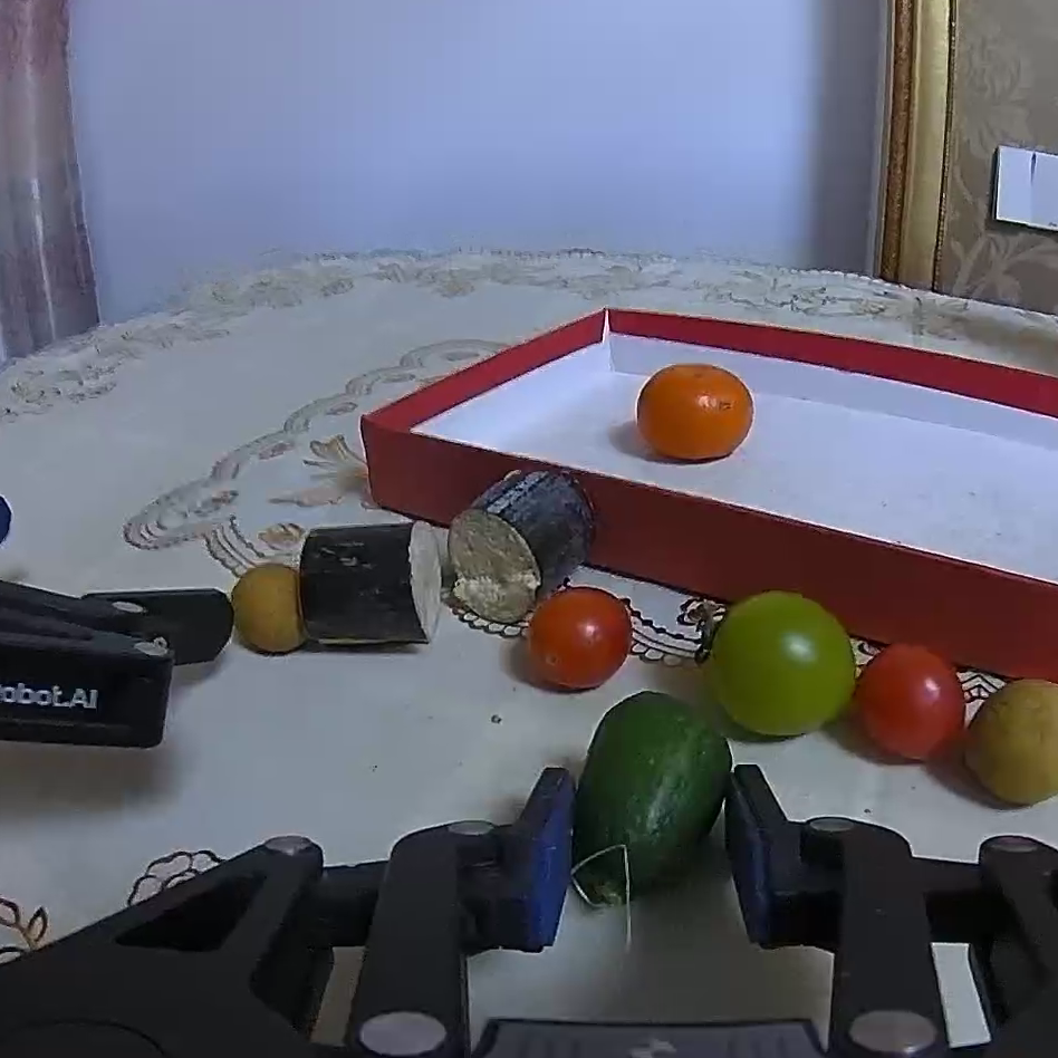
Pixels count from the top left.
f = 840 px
To get to the red tomato @ (x=910, y=699), must the green avocado move right or left in the picture?

Right.

Is the green avocado narrow enough for the fingers, given they open to 1 cm? Reply YES or NO.

NO.

